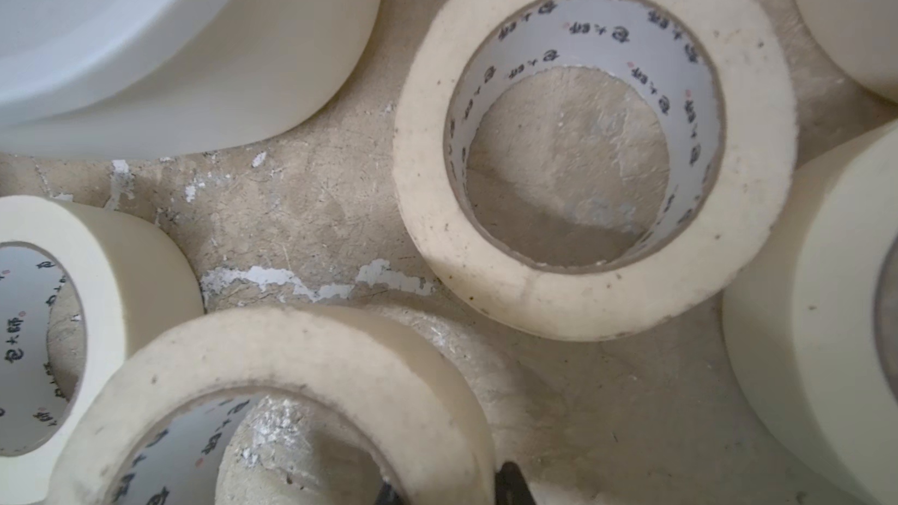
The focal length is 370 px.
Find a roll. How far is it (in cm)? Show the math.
Pixel: (651, 16)
Edge pixels: (393, 145), (795, 145)
Apparent size = 795 - 393 = 402 px
Actual size ~ 11.4 cm
Depth = focal length * actual size / apparent size = 370 * 11.4 / 402 = 10.5 cm
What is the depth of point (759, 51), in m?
0.102
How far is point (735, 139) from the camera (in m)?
0.102
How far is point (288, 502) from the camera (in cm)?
16.1
